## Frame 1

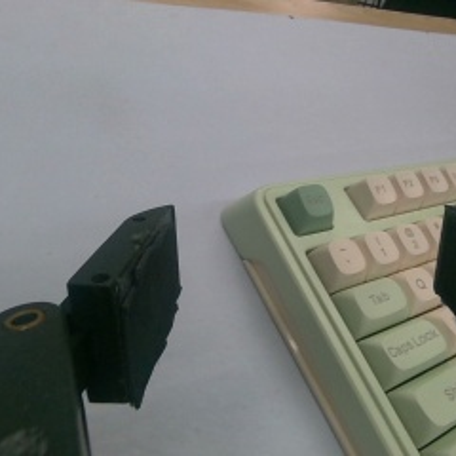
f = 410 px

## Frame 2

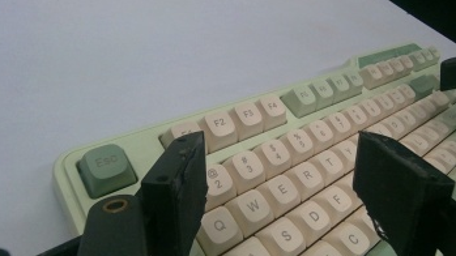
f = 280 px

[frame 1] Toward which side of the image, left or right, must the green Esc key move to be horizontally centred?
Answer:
left
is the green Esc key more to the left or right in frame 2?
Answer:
left
